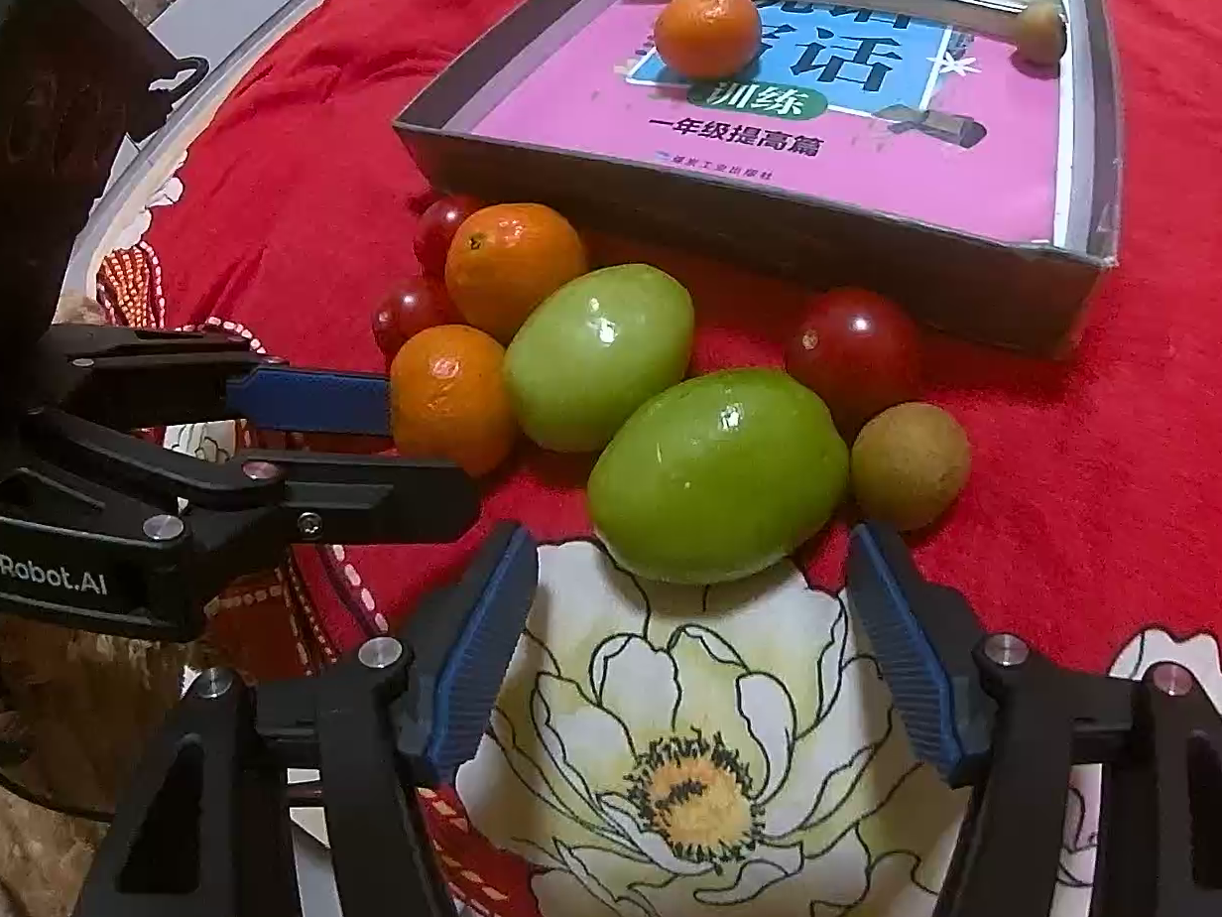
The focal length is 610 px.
Which way must the orange near <512, 256> move to reach the green fruit near <727, 471>, left or right? -> Right.
If the green fruit near <727, 471> were slid to the orange near <512, 256>, which way would it move in the image, down or up? -> Up.
Would the green fruit near <727, 471> be too wide for fingers opened to 30 mm? -> Yep.
